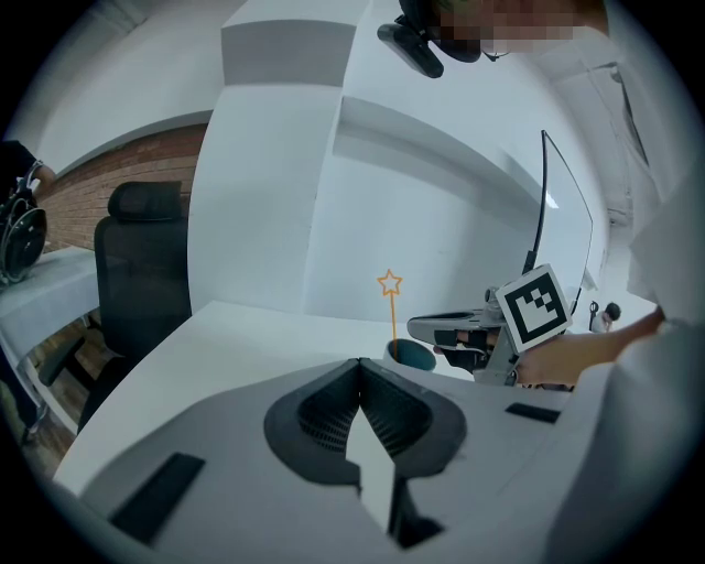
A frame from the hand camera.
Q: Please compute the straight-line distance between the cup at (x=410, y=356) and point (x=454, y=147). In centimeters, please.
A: Approximately 75.1 cm.
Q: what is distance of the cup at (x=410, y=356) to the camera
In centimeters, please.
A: Estimated at 25.1 cm.
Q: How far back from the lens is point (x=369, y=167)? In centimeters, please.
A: Around 57.7 cm.
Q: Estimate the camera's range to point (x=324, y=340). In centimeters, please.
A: It's roughly 40.0 cm from the lens.
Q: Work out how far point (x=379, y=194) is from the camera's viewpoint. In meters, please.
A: Around 0.612 m.
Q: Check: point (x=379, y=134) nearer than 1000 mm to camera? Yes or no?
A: Yes
